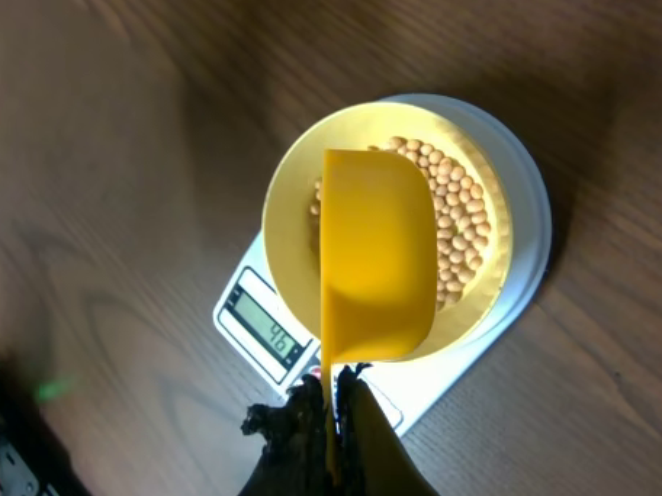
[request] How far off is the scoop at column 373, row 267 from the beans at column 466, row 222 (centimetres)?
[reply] 14.9
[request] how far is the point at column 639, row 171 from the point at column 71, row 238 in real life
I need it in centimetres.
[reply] 43.5
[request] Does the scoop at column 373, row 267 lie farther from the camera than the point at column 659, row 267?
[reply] no
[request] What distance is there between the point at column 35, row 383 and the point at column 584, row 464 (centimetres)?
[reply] 48.3
